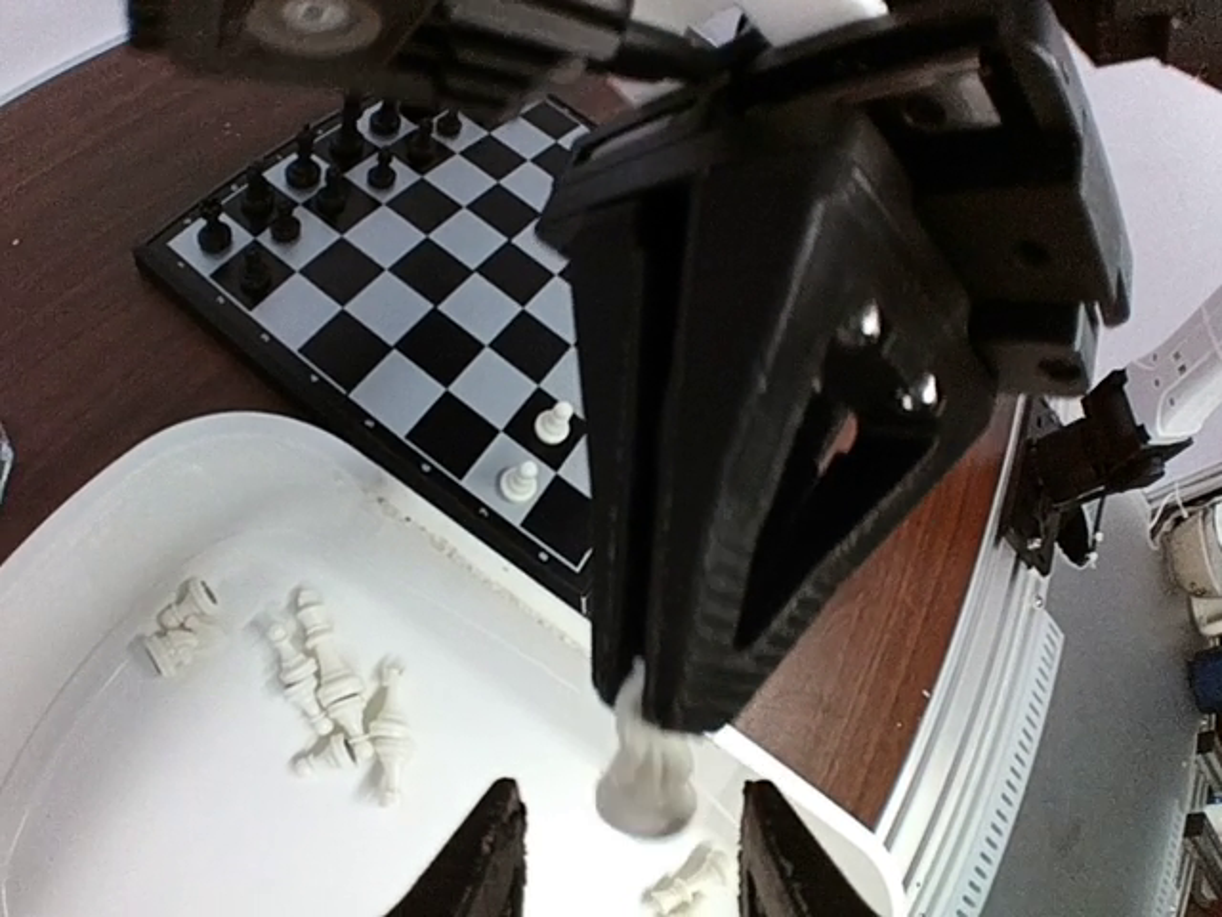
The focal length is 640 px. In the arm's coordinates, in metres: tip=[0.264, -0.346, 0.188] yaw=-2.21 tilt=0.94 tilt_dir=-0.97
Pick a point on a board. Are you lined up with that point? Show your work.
Board: pixel (413, 316)
Where the gripper would land if lowered straight down: (631, 810)
Offset right in the image ≈ -0.048 m
Offset up in the image ≈ 0.200 m
Image right, in the arm's axes = (cos(yaw), sin(yaw)) = (cos(-2.21), sin(-2.21)) = (-0.597, -0.803)
Image up, in the arm's axes = (-sin(yaw), cos(yaw)) = (0.803, -0.597)
Move = offset right × image right + offset up × image up = -0.048 × (-0.597, -0.803) + 0.200 × (0.803, -0.597) = (0.189, -0.081) m
Target = tip + move = (0.264, -0.346) + (0.189, -0.081) = (0.453, -0.427) m
Length of the move = √(0.189² + (-0.081)²) = 0.206 m
Lined up (within 0.02 m)? 0.206 ≥ 0.02, so no
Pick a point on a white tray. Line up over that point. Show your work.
White tray: pixel (149, 793)
Where the gripper would land if lowered straight down: (631, 810)
Offset right in the image ≈ -0.128 m
Offset up in the image ≈ -0.025 m (as if seen from straight overhead; perspective puts the point's pixel above the landing spot)
Image right, in the arm's axes = (cos(yaw), sin(yaw)) = (cos(-2.21), sin(-2.21)) = (-0.597, -0.803)
Image up, in the arm's axes = (-sin(yaw), cos(yaw)) = (0.803, -0.597)
Move = offset right × image right + offset up × image up = -0.128 × (-0.597, -0.803) + (-0.025) × (0.803, -0.597) = (0.056, 0.118) m
Target = tip + move = (0.264, -0.346) + (0.056, 0.118) = (0.320, -0.228) m
Length of the move = √(0.056² + 0.118²) = 0.131 m
Lined up before moving (within 0.02 m)? 0.131 ≥ 0.02, so no
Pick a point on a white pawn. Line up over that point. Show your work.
White pawn: pixel (298, 669)
Where the gripper would land if lowered straight down: (631, 810)
Offset right in the image ≈ -0.069 m
Offset up in the image ≈ 0.034 m
Image right, in the arm's axes = (cos(yaw), sin(yaw)) = (cos(-2.21), sin(-2.21)) = (-0.597, -0.803)
Image up, in the arm's axes = (-sin(yaw), cos(yaw)) = (0.803, -0.597)
Move = offset right × image right + offset up × image up = -0.069 × (-0.597, -0.803) + 0.034 × (0.803, -0.597) = (0.068, 0.035) m
Target = tip + move = (0.264, -0.346) + (0.068, 0.035) = (0.332, -0.311) m
Length of the move = √(0.068² + 0.035²) = 0.076 m
Lined up before moving (within 0.02 m)? 0.076 ≥ 0.02, so no
